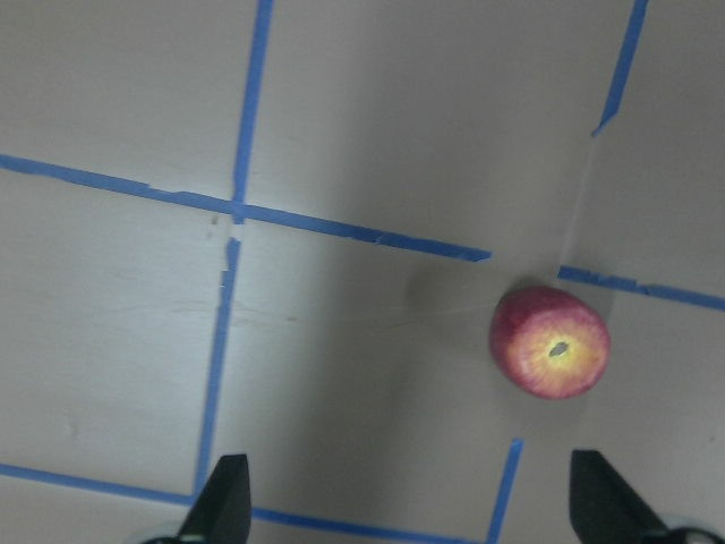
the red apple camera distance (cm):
33.3
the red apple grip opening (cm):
7.8
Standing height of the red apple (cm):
6.4
